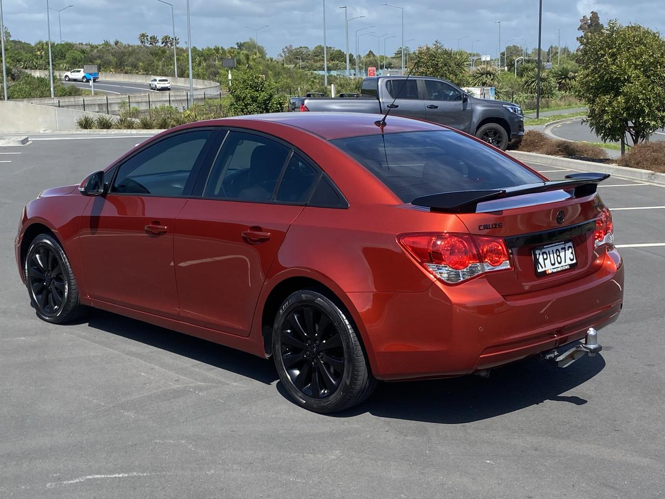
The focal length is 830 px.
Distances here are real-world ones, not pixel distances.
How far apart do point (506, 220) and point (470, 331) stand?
0.59m

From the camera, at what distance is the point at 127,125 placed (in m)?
41.3

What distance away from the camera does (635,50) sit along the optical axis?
17500mm

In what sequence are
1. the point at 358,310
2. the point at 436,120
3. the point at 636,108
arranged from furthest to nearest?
the point at 436,120
the point at 636,108
the point at 358,310

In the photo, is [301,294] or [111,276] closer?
[301,294]

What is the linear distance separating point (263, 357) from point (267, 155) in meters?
1.23

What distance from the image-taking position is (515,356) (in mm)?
4230

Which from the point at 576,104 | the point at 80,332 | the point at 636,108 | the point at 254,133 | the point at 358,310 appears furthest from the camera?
the point at 576,104

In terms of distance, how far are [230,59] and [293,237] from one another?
2738 inches

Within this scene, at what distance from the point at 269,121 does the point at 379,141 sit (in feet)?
2.36

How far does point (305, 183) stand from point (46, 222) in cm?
264

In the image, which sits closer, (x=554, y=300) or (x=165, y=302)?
(x=554, y=300)

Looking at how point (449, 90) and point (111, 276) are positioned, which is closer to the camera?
point (111, 276)

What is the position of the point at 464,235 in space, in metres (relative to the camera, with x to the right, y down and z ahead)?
(0.65, -0.07, 4.09)

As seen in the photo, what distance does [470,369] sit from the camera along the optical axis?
164 inches

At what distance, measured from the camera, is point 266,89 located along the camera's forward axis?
37.4 meters

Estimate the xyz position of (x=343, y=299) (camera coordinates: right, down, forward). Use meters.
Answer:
(0.06, 0.26, 4.33)

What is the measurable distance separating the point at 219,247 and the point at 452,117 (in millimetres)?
16386

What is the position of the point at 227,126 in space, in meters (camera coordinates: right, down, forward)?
(-0.67, -0.79, 5.35)

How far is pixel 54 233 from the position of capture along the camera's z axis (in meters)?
6.38

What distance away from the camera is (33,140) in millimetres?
33688

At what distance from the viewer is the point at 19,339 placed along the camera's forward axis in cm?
620

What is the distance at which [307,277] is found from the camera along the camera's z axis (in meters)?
4.50
